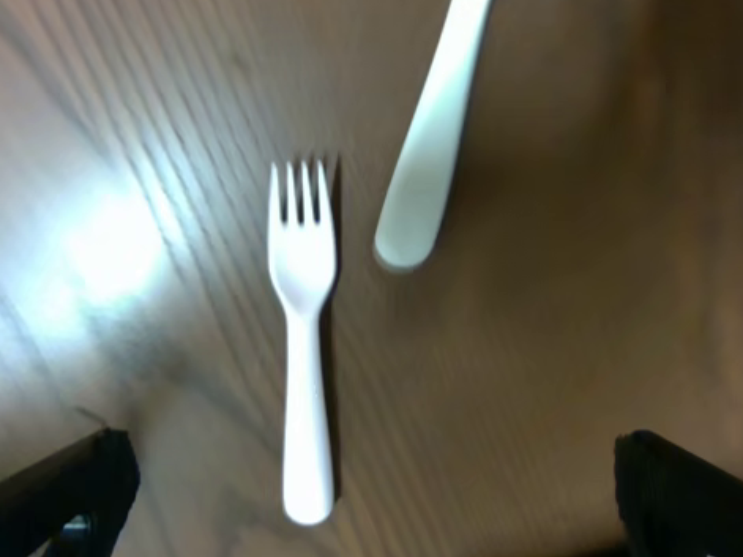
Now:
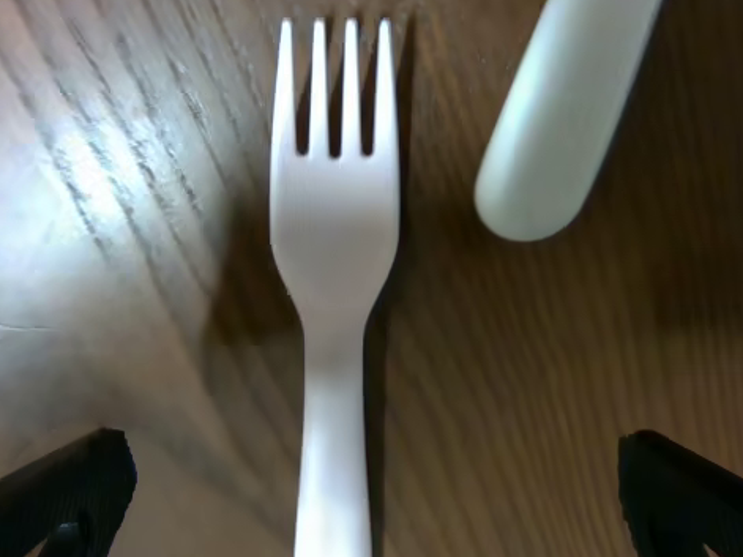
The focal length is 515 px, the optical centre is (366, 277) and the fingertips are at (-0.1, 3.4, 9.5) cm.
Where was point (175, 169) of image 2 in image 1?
[219, 229]
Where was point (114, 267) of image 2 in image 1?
[184, 283]
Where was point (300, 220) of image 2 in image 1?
[283, 257]
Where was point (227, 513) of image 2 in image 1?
[243, 440]
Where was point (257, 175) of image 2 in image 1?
[262, 235]
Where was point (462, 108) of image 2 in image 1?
[369, 203]
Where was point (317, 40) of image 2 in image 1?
[289, 170]
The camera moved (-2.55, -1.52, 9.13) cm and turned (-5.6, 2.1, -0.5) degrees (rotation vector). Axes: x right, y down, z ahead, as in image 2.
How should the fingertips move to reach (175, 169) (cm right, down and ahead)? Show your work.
In image 1: (219, 229)
Lens distortion: small
Without the rotation = (219, 229) rotated by (5.6, -2.1, 0.5) degrees = (197, 175)
Disparity in x = 197 - 175 = 22 px
Pixels from centre = 197 - 366 = -169 px
Depth = (focal length · move right - pixels from centre · move ahead) / disparity = (515 · (-2.55) - (-169) · 9.13) / 22 = (-1313.25 - (-1542.97)) / 22 = 229.72 / 22 = 10.4 cm
Right of the camera = (x - centre x) · depth / focal length = (175 - 366) · 10.4 / 515 = -3.9 cm
Down from the camera = (y - centre y) · depth / focal length = (169 - 277) · 10.4 / 515 = -2.2 cm
Offset = (right, down, depth) - fingertips = (-3.9, -2.2, 10.4) - (-0.1, 3.4, 9.5) = (-3.8, -5.6, 0.9) cm
Would the fingertips close on that exact spot? no
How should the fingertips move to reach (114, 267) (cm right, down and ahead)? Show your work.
In image 1: (184, 283)
Lens distortion: small
Without the rotation = (184, 283) rotated by (5.6, -2.1, 0.5) degrees = (162, 231)
Disparity in x = 162 - 114 = 48 px
Pixels from centre = 162 - 366 = -204 px
Depth = (focal length · move right - pixels from centre · move ahead) / disparity = (515 · (-2.55) - (-204) · 9.13) / 48 = (-1313.25 - (-1862.52)) / 48 = 549.27 / 48 = 11.4 cm
Right of the camera = (x - centre x) · depth / focal length = (114 - 366) · 11.4 / 515 = -5.6 cm
Down from the camera = (y - centre y) · depth / focal length = (267 - 277) · 11.4 / 515 = -0.2 cm
Offset = (right, down, depth) - fingertips = (-5.6, -0.2, 11.4) - (-0.1, 3.4, 9.5) = (-5.5, -3.6, 1.9) cm
Would the fingertips close on that exact spot? no
